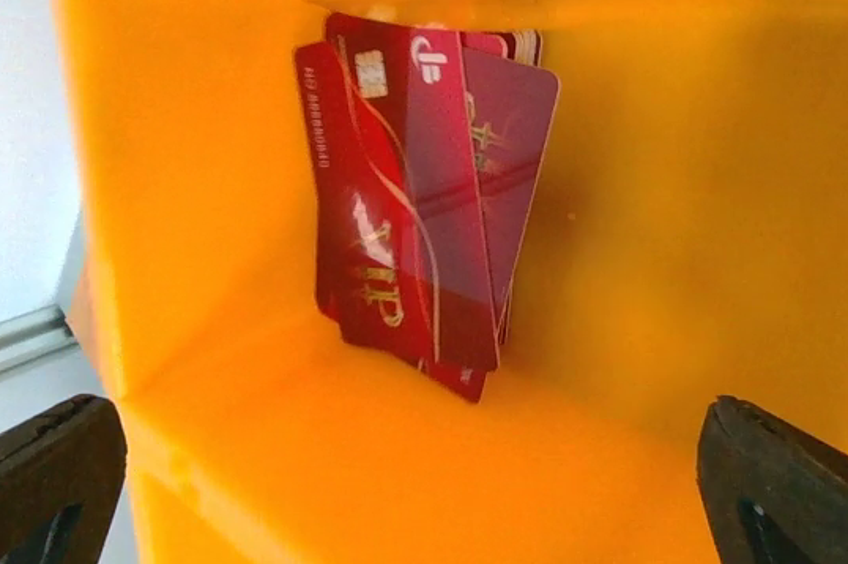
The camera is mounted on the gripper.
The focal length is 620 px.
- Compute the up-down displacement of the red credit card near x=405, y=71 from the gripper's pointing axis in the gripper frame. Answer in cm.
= up by 3.9
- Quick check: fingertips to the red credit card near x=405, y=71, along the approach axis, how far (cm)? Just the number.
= 7.3
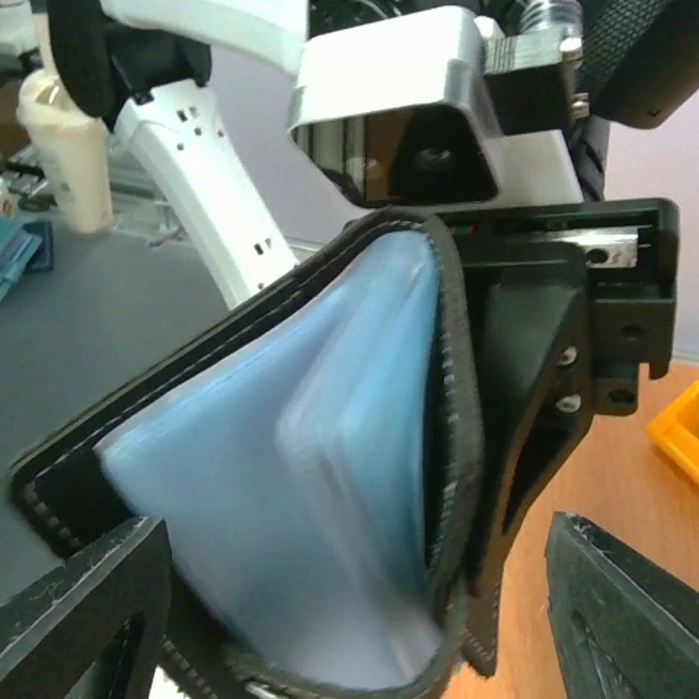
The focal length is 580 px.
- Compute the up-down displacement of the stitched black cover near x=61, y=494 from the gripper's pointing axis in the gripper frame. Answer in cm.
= up by 1.8
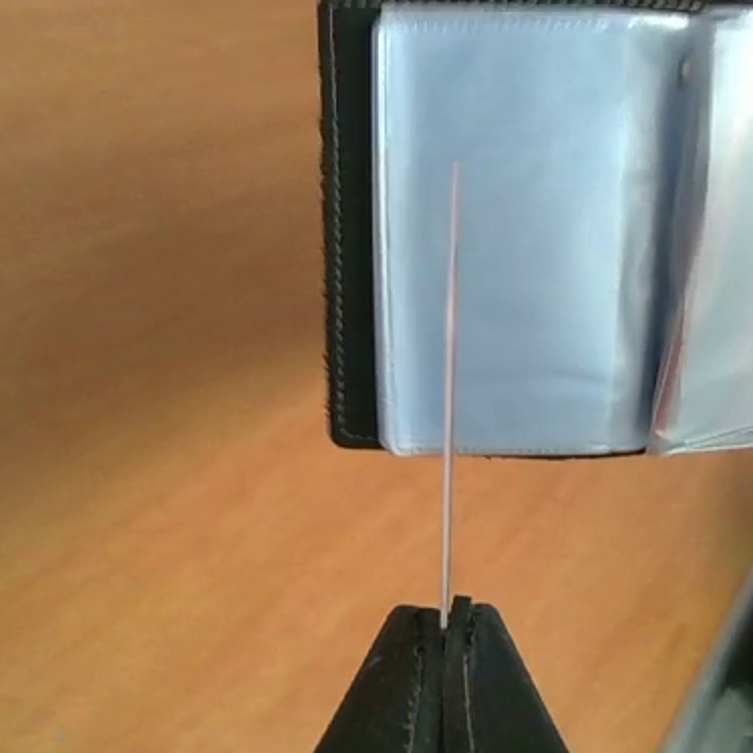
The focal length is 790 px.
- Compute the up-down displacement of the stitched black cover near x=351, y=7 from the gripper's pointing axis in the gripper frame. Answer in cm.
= up by 6.8
